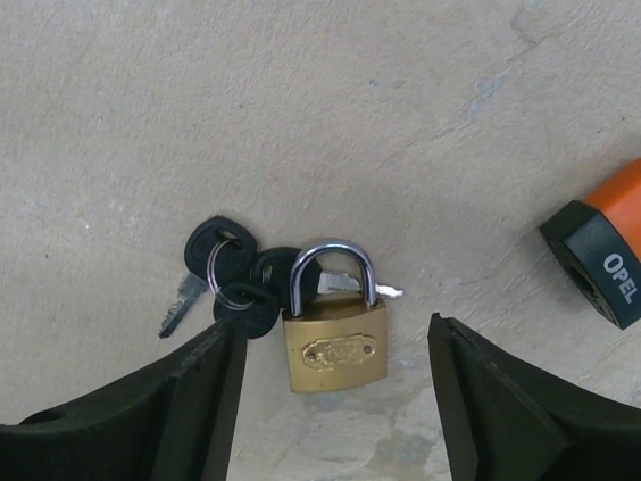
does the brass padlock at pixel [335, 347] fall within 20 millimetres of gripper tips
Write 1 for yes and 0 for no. 0
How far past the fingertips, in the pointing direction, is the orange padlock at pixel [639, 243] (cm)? ~2 centimetres
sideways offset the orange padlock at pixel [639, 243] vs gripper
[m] 0.10 metres to the right
